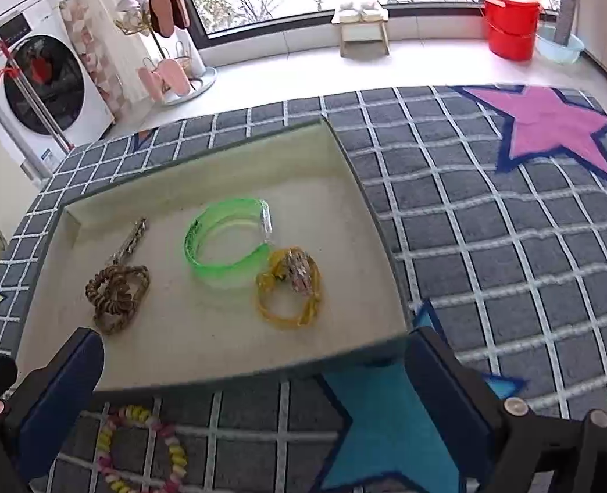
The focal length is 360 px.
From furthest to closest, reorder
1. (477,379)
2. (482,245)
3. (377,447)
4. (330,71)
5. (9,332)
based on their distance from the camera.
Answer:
(330,71)
(9,332)
(482,245)
(377,447)
(477,379)

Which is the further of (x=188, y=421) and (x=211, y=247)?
(x=211, y=247)

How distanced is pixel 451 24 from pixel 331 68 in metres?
0.756

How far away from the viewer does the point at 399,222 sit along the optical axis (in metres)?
0.266

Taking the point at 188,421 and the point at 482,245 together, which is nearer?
the point at 188,421

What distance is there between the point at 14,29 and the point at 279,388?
1714 mm

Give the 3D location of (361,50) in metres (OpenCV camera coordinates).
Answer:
(0.331, -1.006, 1.644)

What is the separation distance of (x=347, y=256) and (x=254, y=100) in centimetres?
144.7

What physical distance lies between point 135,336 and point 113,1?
190.4 centimetres

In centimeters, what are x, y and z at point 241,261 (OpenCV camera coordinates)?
(-4.3, 1.1, 24.5)

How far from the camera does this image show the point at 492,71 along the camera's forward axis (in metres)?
1.343

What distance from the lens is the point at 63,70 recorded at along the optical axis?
1269mm

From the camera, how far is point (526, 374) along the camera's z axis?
178 millimetres

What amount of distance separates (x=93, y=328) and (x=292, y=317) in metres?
0.164

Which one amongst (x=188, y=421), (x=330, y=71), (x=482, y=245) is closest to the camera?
(x=188, y=421)

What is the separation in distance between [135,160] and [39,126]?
50.12 inches

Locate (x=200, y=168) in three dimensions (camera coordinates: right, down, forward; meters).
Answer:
(-0.095, -0.072, 0.315)

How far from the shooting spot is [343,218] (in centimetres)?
27.5

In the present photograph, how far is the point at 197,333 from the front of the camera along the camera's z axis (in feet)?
0.770

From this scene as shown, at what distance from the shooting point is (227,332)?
23.2cm

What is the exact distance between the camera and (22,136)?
1.087 meters

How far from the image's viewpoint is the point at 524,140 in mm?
290

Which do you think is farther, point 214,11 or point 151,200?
point 214,11
